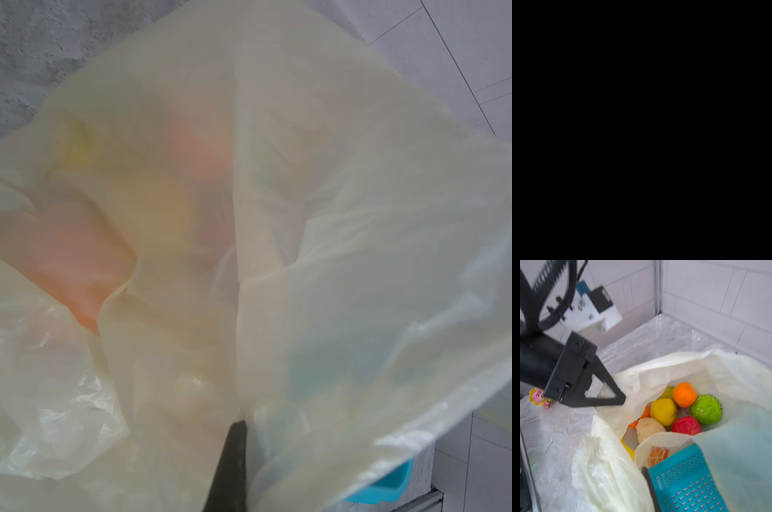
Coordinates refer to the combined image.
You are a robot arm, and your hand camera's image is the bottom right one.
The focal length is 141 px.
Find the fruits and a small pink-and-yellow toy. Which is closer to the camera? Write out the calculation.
Fruits: pixel (686, 426), depth ≈ 24.8 cm
Small pink-and-yellow toy: pixel (538, 397), depth ≈ 44.1 cm
Compare the depths: 24.8 < 44.1
Closer: fruits
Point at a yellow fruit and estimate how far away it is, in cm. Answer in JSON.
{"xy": [663, 411], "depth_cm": 27.1}
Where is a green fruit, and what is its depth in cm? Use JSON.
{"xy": [706, 409], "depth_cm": 25.7}
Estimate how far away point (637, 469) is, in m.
0.105
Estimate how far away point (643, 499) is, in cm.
7.2
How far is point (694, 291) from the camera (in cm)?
53.8
